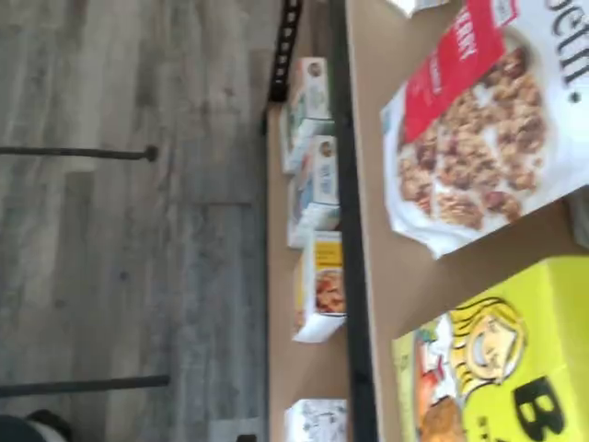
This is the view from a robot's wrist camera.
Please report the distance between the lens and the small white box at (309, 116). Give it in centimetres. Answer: From where the picture was taken, the small white box at (309, 116) is about 93.1 cm away.
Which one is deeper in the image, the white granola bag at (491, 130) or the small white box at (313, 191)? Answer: Of the pair the small white box at (313, 191) and the white granola bag at (491, 130), the one farther out is the small white box.
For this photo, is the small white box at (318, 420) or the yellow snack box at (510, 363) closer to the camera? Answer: Of the small white box at (318, 420) and the yellow snack box at (510, 363), the lower depth value goes to the yellow snack box.
